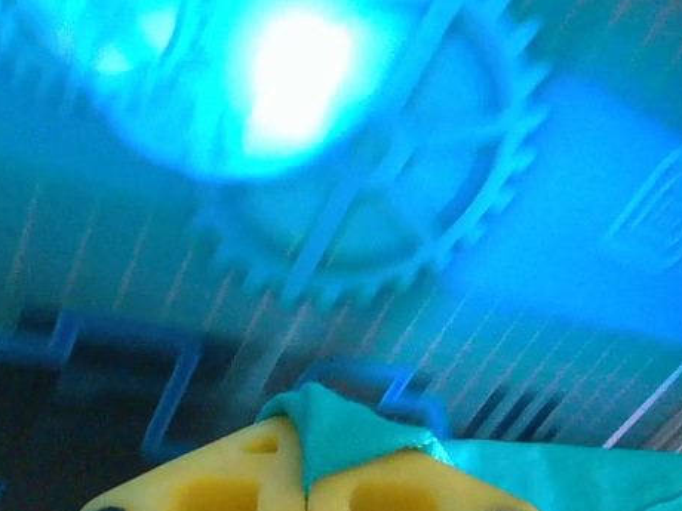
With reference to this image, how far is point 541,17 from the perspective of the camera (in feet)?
1.341

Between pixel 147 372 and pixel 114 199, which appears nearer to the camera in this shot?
pixel 114 199

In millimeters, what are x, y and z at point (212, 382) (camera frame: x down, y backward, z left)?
(113, -507, 114)

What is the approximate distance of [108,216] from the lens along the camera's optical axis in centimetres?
38.9

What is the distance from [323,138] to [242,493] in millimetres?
357

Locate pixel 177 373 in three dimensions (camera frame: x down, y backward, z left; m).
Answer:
(0.101, -0.489, 0.141)

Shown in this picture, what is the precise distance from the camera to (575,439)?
0.751 metres

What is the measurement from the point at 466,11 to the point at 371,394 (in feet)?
1.197

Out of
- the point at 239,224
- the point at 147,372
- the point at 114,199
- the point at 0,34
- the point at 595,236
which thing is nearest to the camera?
the point at 0,34

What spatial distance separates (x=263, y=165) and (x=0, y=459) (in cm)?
34.5

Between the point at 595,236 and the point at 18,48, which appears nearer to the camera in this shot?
the point at 18,48

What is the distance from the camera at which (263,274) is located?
0.460 m

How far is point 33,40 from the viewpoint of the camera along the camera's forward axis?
313mm

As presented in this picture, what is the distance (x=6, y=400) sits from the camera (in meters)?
0.446

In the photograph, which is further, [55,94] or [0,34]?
[55,94]

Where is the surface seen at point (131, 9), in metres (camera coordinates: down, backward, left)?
(-0.143, -0.321, 0.122)

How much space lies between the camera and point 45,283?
401mm

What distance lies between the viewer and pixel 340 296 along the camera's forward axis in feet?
1.638

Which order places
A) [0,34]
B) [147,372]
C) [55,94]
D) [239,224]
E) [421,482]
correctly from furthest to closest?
[147,372], [239,224], [55,94], [0,34], [421,482]

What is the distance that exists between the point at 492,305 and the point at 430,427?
6.63 inches

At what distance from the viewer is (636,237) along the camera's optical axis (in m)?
0.572

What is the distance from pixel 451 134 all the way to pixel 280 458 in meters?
0.395

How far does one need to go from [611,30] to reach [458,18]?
12.8 centimetres
